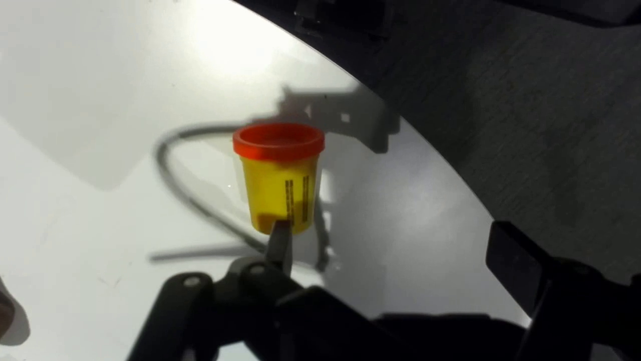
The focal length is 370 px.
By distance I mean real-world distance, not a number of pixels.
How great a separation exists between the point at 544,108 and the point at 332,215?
0.771 metres

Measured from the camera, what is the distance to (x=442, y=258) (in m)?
0.260

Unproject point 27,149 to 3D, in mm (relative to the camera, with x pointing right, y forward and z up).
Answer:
(-179, 224, 20)

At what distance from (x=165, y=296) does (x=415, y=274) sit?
0.198 m

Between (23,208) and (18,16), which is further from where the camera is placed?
(23,208)

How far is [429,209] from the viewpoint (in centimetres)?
24.7

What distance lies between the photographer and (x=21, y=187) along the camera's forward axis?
9.11 inches

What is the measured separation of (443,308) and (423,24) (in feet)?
2.162

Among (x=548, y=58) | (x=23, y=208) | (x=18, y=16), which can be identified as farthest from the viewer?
(x=548, y=58)

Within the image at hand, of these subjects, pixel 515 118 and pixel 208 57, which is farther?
pixel 515 118

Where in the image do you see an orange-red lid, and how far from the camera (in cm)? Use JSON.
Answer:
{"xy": [279, 151], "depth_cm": 18.3}

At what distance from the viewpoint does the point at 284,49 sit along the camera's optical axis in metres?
0.212

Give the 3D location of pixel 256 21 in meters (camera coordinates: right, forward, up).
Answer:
(-0.037, 0.207, 0.091)

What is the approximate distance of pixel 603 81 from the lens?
80.3 centimetres

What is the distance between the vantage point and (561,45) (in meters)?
0.778

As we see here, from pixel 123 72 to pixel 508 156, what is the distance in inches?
32.89

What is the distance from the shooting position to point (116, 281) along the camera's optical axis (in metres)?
0.254

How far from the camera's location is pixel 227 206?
0.241 m
